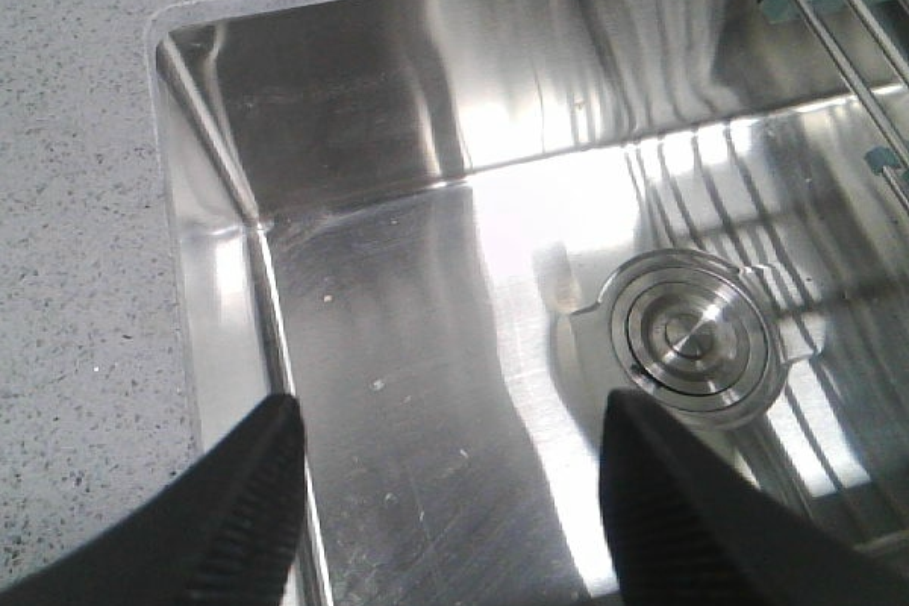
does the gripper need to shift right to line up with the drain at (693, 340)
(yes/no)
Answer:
yes
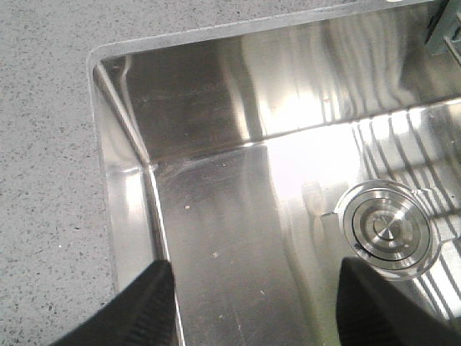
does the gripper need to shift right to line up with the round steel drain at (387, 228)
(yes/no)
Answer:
yes
